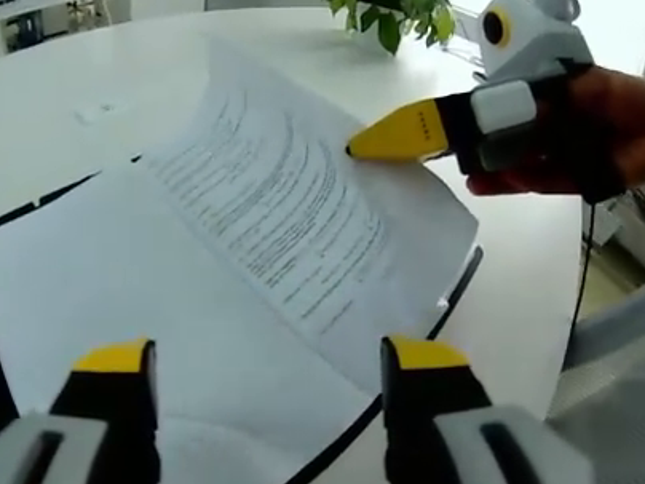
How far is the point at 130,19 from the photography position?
73.80 inches

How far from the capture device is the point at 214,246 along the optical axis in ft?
0.801

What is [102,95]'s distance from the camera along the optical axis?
387 mm

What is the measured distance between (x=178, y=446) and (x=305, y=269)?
151 millimetres

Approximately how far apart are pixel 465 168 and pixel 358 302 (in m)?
0.116

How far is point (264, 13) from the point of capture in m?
0.955

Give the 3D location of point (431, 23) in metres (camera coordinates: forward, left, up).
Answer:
(0.722, -0.316, 0.556)

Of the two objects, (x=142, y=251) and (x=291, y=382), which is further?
(x=142, y=251)

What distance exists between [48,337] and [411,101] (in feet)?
2.008

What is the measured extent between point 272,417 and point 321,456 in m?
0.038

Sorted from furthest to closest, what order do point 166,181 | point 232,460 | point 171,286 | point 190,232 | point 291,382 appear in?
point 166,181 > point 190,232 > point 171,286 > point 291,382 > point 232,460

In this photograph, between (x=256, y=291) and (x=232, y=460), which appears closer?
(x=232, y=460)

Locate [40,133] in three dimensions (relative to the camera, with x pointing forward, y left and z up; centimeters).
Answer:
(29.9, 35.5, 12.6)

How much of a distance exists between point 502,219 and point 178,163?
1.194ft

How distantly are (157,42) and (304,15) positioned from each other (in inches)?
26.34

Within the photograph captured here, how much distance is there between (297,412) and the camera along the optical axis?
178 mm

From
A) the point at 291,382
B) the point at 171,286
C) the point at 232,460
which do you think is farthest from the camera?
the point at 171,286

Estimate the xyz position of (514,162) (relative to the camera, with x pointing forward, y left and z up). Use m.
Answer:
(0.160, -0.108, 0.038)

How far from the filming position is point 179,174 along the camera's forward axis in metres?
0.287

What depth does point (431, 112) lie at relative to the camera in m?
0.144

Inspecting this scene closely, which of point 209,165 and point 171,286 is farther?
point 209,165

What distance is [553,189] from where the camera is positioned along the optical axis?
0.179 meters

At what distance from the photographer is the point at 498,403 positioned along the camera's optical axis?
207 mm
